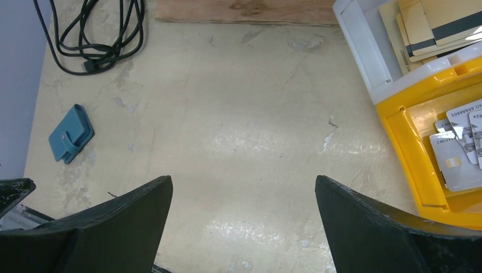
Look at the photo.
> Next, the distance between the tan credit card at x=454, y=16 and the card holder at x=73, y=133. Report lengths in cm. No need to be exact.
60
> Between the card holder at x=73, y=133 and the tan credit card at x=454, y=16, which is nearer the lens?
tan credit card
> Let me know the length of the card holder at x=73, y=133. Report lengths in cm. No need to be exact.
11
